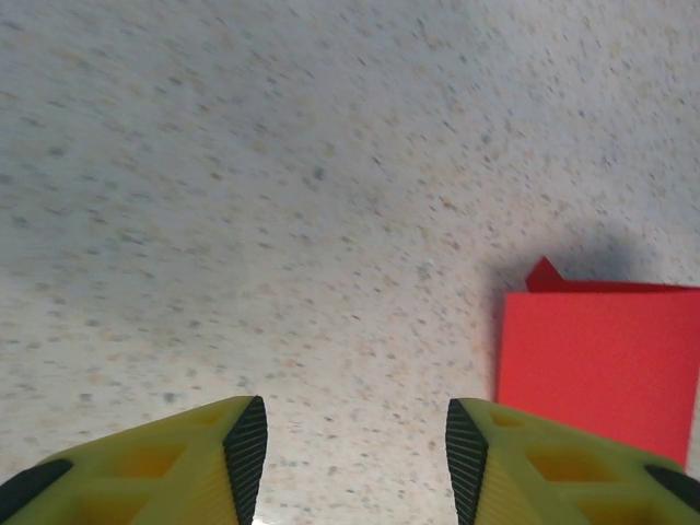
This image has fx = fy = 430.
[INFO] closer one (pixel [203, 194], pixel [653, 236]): pixel [203, 194]
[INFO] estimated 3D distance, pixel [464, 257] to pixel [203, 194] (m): 0.118
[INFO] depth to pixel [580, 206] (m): 0.222
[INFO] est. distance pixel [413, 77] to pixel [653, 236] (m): 0.166
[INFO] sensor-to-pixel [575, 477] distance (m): 0.068
